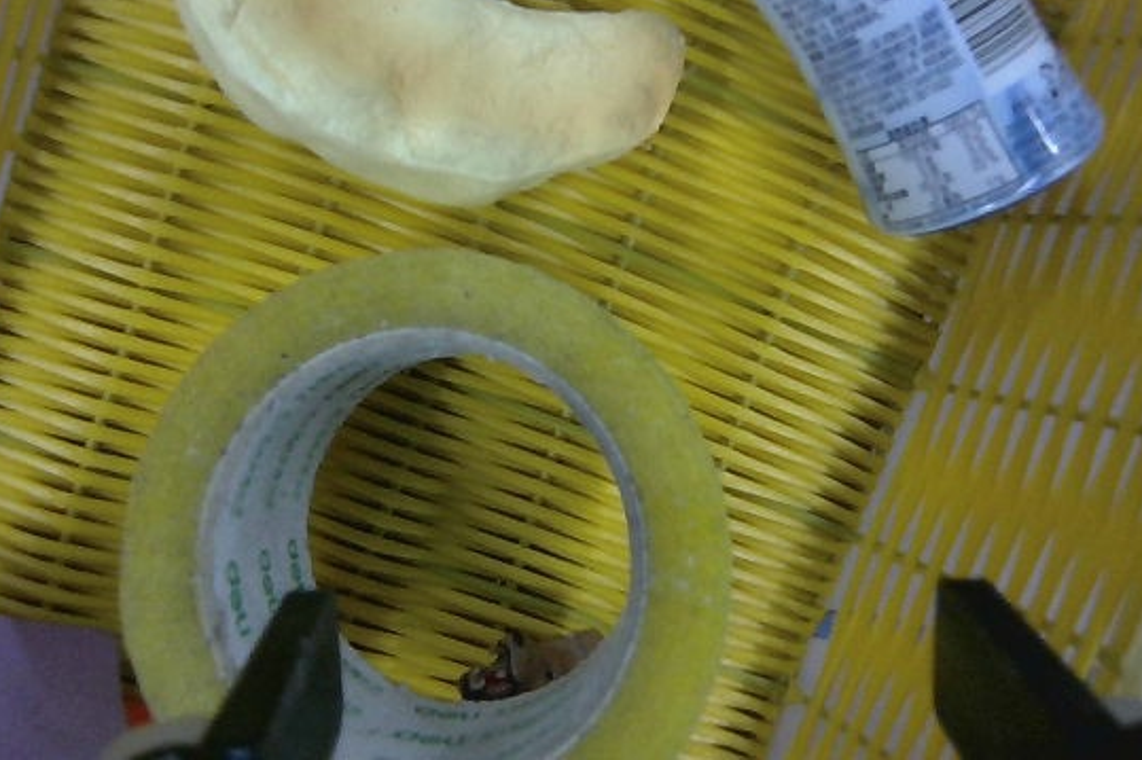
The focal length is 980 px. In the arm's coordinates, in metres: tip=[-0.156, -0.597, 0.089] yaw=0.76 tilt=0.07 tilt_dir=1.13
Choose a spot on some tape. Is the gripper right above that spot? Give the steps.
Tape: pixel (217, 528)
Spot straight below the gripper: (626, 594)
Gap right in the picture ≈ -0.072 m
Gap up in the picture ≈ 0.008 m
Picture right, in the arm's axes = (cos(yaw), sin(yaw)) = (cos(0.76), sin(0.76)) = (0.725, 0.689)
Picture up, in the arm's axes = (-sin(yaw), cos(yaw)) = (-0.689, 0.725)
Move = gap right × picture right + gap up × picture up = -0.072 × (0.725, 0.689) + 0.008 × (-0.689, 0.725) = (-0.058, -0.044) m
New position = tip + move = (-0.156, -0.597) + (-0.058, -0.044) = (-0.214, -0.641) m
Distance to move = √((-0.058)² + (-0.044)²) = 0.073 m
Lined up (within 0.02 m)? 0.073 ≥ 0.02, so no
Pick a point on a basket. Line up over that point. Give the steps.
Basket: pixel (988, 399)
Spot straight below the gripper: (626, 594)
Gap right in the picture ≈ 0.089 m
Gap up in the picture ≈ 0.019 m
Picture right, in the arm's axes = (cos(yaw), sin(yaw)) = (cos(0.76), sin(0.76)) = (0.725, 0.689)
Picture up, in the arm's axes = (-sin(yaw), cos(yaw)) = (-0.689, 0.725)
Move = gap right × picture right + gap up × picture up = 0.089 × (0.725, 0.689) + 0.019 × (-0.689, 0.725) = (0.051, 0.075) m
New position = tip + move = (-0.156, -0.597) + (0.051, 0.075) = (-0.105, -0.522) m
Distance to move = √(0.051² + 0.075²) = 0.091 m
Lined up before the move (within 0.02 m)? 0.091 ≥ 0.02, so no
